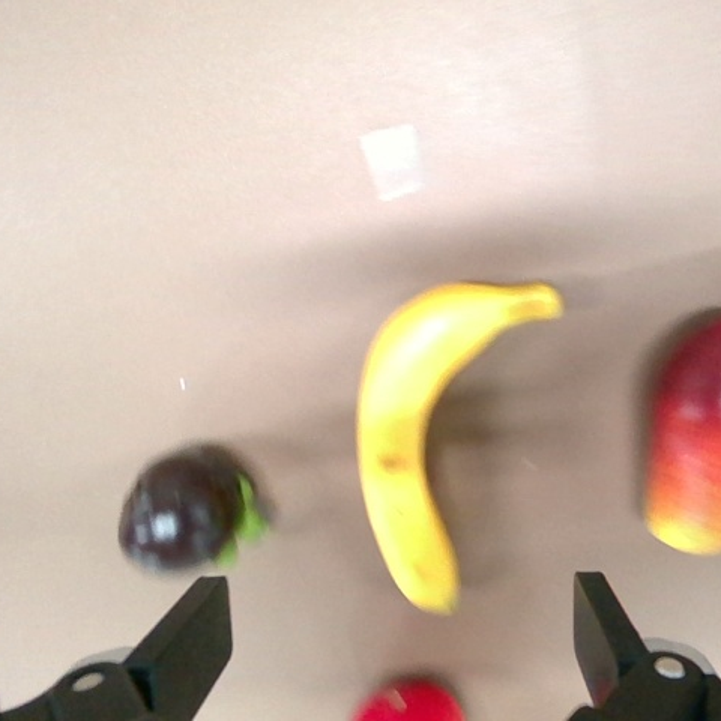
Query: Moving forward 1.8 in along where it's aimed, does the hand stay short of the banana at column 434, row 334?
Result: yes
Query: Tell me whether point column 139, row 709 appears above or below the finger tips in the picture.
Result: below
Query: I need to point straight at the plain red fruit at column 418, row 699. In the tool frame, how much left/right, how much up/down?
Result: left by 0.004 m; down by 0.148 m
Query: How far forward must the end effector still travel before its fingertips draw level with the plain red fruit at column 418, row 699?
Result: approximately 0.164 m
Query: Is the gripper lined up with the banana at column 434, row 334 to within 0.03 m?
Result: no
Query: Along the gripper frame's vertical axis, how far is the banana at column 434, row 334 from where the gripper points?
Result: up by 0.068 m
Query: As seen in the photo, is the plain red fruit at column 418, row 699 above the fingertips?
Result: no
